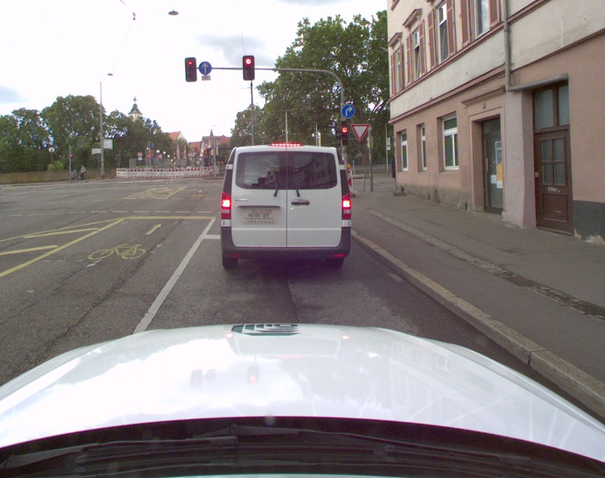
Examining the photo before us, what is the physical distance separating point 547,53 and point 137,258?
8734 mm

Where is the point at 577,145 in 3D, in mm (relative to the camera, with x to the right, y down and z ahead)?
(5014, -1755, 7929)

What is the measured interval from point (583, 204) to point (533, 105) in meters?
2.59

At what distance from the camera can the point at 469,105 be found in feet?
37.7

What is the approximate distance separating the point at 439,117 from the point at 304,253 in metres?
10.5

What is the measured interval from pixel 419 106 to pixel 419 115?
0.56 metres

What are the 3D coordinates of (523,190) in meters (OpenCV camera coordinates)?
(4.84, -1.13, 9.57)

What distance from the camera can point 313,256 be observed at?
5.68 metres

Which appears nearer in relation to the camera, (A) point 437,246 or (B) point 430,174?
(A) point 437,246

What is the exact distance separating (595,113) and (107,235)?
977cm

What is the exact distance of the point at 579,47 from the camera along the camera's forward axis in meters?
7.48

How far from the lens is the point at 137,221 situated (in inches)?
429

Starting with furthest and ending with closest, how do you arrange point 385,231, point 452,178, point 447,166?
point 447,166 > point 452,178 > point 385,231

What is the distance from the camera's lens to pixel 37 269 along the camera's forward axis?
5.99m

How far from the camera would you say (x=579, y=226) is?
26.8 ft

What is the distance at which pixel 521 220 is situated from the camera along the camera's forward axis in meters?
9.68

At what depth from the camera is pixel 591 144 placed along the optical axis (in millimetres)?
7595

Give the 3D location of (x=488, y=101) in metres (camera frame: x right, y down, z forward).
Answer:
(4.71, -3.52, 10.54)

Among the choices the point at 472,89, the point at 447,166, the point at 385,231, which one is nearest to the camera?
the point at 385,231

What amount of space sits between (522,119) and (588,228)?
273cm

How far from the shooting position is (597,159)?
754 cm

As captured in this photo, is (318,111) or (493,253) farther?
(318,111)

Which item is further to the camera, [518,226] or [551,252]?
[518,226]
